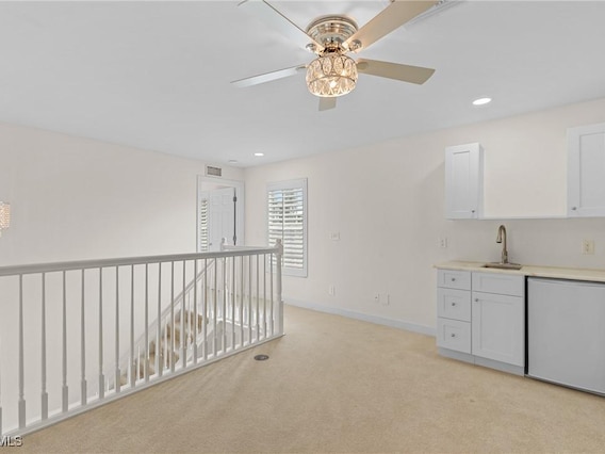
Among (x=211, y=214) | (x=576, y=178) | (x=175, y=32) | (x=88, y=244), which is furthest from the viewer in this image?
(x=211, y=214)

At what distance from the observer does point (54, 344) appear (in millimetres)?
3653

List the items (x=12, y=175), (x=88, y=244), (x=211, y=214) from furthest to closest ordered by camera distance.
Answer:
(x=211, y=214), (x=88, y=244), (x=12, y=175)

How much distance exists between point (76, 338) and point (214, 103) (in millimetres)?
3232

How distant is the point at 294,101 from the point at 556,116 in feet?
8.21

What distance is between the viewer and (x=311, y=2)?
1.68 metres

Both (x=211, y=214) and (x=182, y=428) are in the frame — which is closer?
(x=182, y=428)

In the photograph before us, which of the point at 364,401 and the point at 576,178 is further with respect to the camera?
the point at 576,178

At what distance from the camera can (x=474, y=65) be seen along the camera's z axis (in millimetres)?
2369

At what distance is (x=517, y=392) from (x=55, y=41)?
4058mm

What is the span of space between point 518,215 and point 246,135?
3.11 metres

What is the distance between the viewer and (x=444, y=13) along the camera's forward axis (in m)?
1.79

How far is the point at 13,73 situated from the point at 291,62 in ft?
6.73

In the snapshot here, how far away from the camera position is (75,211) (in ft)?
13.0

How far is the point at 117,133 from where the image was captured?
389 cm

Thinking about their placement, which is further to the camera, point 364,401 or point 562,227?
point 562,227

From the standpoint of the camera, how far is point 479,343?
122 inches

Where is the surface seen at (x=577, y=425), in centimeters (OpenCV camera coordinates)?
(179, 129, 221)

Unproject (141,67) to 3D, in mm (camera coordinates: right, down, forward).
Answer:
(-1161, -1144, 2311)

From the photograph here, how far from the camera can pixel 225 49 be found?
210cm

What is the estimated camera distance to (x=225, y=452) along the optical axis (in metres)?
1.84

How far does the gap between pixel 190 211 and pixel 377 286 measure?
3.12 meters

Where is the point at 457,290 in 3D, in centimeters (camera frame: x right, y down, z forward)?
(150, 62, 325)
